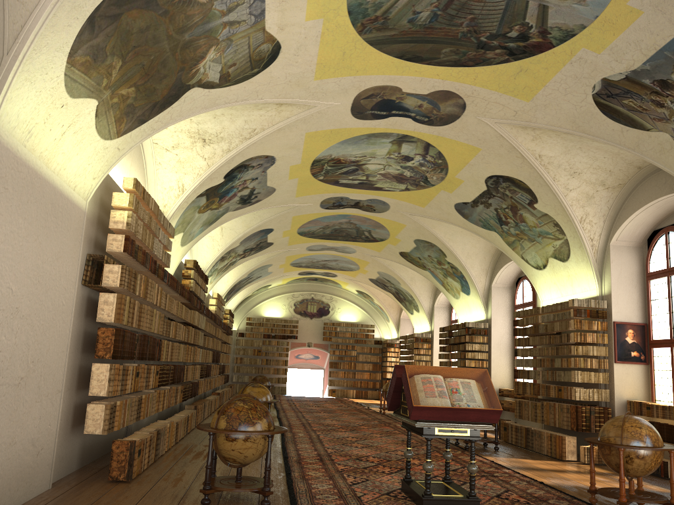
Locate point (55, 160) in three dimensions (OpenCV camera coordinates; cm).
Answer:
(-361, -134, 748)

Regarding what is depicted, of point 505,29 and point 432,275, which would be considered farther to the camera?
point 432,275

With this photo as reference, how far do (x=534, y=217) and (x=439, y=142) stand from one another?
11.8ft

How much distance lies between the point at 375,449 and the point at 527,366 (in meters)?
5.43

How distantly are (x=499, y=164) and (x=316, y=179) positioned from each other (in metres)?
5.42

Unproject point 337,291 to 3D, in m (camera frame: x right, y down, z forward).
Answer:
(0.02, 1.86, 39.58)

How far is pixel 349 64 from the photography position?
10672 millimetres

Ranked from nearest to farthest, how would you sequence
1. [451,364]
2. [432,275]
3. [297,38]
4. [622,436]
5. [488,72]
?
1. [622,436]
2. [297,38]
3. [488,72]
4. [451,364]
5. [432,275]

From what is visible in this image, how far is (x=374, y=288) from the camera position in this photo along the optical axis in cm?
3627

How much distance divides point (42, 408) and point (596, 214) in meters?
12.6

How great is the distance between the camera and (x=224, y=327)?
2945cm

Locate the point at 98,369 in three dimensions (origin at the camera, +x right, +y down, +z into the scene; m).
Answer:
(-3.68, 1.63, 9.00)

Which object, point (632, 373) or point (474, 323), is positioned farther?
point (474, 323)

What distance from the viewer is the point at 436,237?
842 inches

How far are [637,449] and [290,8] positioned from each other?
8067mm

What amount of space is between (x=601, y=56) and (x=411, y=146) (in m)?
5.78

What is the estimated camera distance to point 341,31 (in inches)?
374

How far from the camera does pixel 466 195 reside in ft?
55.3

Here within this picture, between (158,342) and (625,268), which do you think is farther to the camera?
(625,268)

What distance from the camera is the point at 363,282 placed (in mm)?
34885

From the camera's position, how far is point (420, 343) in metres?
29.5

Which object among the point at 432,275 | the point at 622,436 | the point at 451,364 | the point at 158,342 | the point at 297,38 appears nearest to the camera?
the point at 622,436

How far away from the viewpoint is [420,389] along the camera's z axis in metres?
8.12
